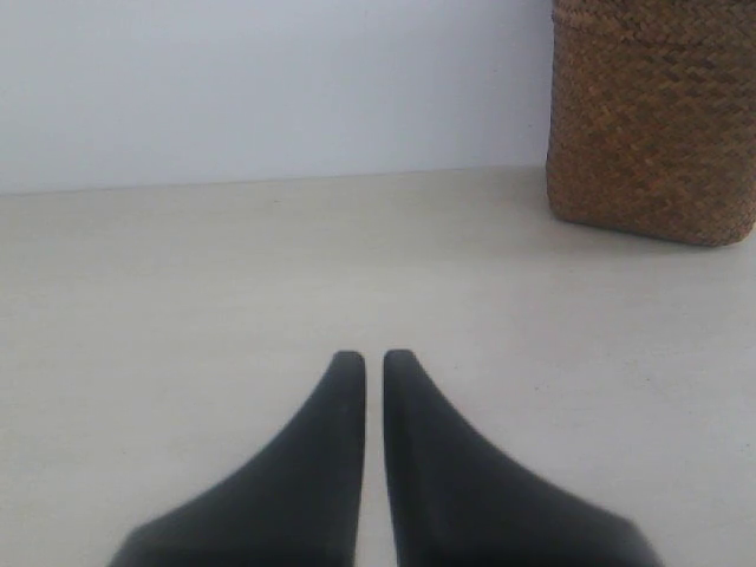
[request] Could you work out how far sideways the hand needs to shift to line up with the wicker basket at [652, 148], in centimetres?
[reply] Roughly 22.0 centimetres to the right for the wicker basket at [652, 148].
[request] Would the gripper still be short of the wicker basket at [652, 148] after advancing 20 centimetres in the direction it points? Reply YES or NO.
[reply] YES
